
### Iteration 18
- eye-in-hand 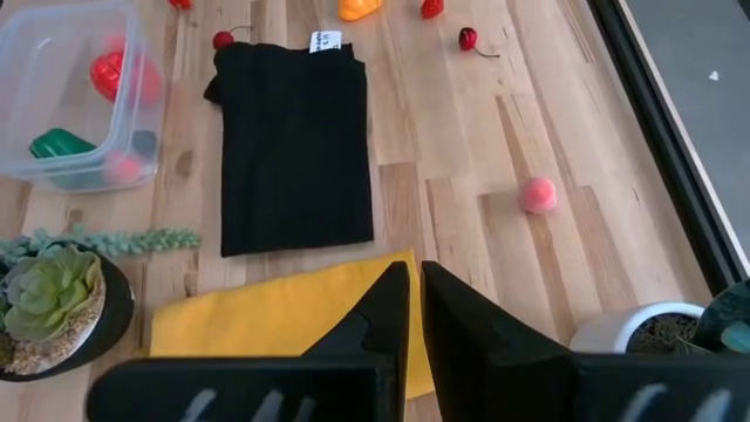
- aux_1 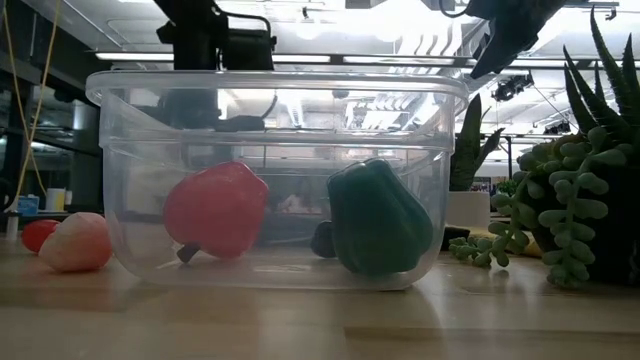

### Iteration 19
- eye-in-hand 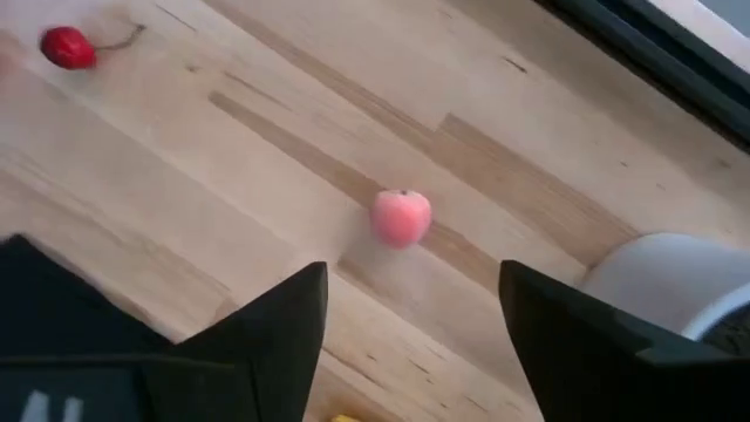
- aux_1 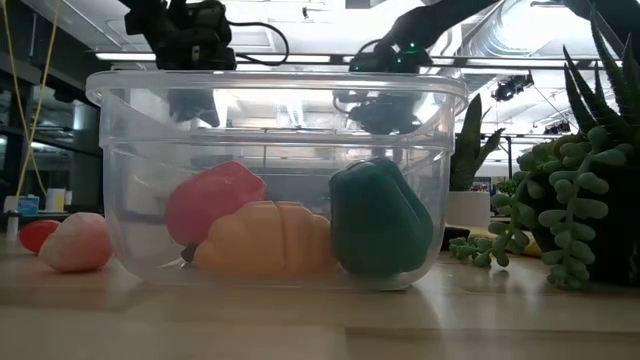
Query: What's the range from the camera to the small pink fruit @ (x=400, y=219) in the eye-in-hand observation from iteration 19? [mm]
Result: 197
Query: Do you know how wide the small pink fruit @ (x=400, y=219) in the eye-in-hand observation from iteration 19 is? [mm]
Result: 32
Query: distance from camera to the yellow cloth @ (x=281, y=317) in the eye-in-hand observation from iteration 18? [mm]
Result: 322
